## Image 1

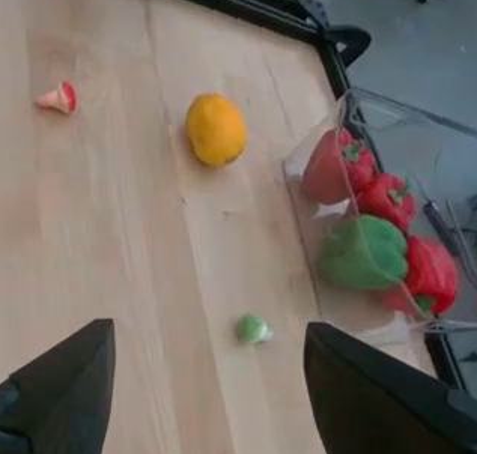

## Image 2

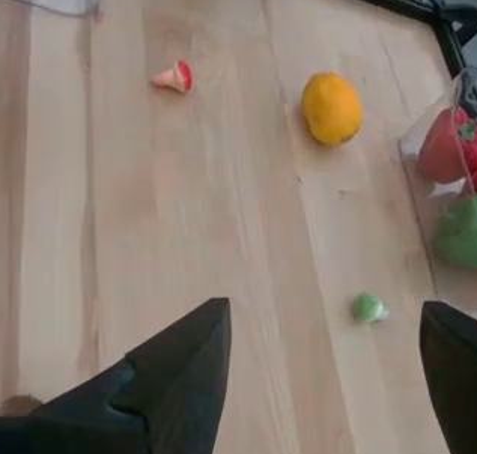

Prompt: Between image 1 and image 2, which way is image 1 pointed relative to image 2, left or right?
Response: right

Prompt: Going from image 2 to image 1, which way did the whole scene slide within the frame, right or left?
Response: left

